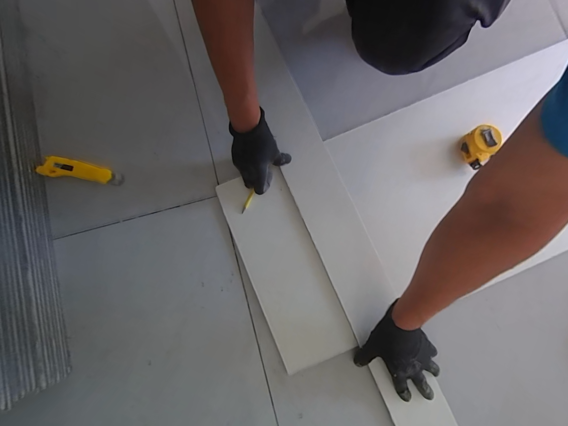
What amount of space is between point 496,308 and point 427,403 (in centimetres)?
20.6

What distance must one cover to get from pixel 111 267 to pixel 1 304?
0.472 feet

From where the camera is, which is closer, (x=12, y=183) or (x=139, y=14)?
(x=12, y=183)

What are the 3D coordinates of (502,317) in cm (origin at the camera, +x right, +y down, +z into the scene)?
(38.8, 18.4, 46.3)

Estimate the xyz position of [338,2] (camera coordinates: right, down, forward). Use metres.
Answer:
(0.144, -0.556, 0.689)

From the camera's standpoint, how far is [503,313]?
46.3 centimetres

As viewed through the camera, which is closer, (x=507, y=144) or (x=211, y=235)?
(x=507, y=144)

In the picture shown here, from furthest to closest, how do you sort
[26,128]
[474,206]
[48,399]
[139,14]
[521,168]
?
[139,14]
[26,128]
[48,399]
[474,206]
[521,168]

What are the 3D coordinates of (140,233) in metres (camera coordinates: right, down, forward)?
(-0.273, 0.038, 0.498)

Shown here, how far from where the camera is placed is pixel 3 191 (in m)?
0.414

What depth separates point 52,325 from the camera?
438 mm

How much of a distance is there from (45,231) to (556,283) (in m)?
0.912

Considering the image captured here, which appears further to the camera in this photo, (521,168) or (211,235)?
(211,235)

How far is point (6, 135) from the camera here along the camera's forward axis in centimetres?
43.1

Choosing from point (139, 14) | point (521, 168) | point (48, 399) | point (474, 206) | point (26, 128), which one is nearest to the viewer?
point (521, 168)

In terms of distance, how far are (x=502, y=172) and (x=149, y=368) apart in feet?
1.898

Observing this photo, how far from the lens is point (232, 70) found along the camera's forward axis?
34.0 centimetres

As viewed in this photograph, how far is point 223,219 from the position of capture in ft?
1.671

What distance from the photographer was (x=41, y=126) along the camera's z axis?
0.508 meters

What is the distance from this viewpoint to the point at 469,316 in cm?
46.9

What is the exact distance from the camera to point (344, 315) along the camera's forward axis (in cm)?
47.3

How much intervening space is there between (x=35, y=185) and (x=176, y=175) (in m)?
0.236

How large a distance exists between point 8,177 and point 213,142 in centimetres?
33.1
